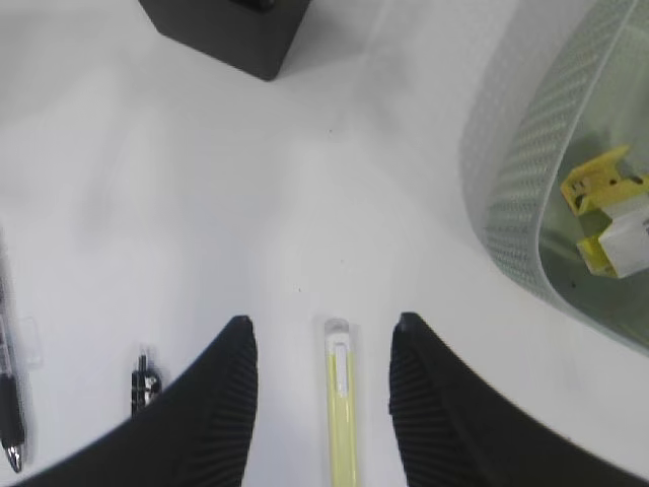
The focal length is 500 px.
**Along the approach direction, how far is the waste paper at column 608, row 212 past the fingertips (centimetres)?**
Estimated 16.5 centimetres.

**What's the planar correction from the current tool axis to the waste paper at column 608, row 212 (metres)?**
Go 0.171 metres right and 0.042 metres down.

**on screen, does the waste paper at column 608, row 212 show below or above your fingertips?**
In the photo, the waste paper at column 608, row 212 is above the fingertips.

